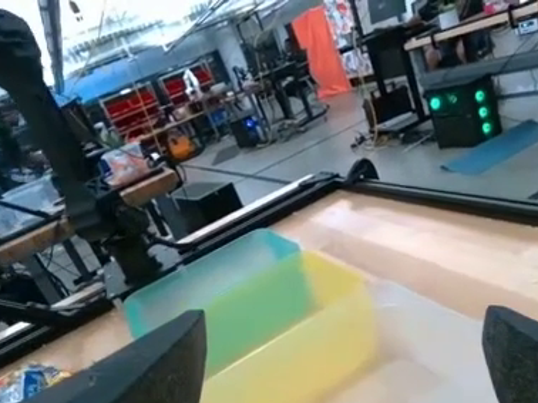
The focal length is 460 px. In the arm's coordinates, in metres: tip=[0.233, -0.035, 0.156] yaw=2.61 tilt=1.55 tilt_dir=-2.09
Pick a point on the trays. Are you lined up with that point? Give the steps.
Trays: pixel (343, 335)
Spot straight below the gripper: below the image
Gap right in the image ~ -0.028 m
Gap up in the image ~ 0.210 m
Image right, in the arm's axes = (cos(yaw), sin(yaw)) = (cos(2.61), sin(2.61)) = (-0.862, 0.507)
Image up, in the arm's axes = (-sin(yaw), cos(yaw)) = (-0.507, -0.862)
Move = gap right * image right + gap up * image up = -0.028 * (-0.862, 0.507) + 0.210 * (-0.507, -0.862) = (-0.082, -0.195) m
Goal = tip + move = (0.233, -0.035) + (-0.082, -0.195) = (0.151, -0.230) m
Distance to move = sqrt((-0.082)**2 + (-0.195)**2) = 0.212 m
Lined up (within 0.02 m)? 0.212 >= 0.02, so no
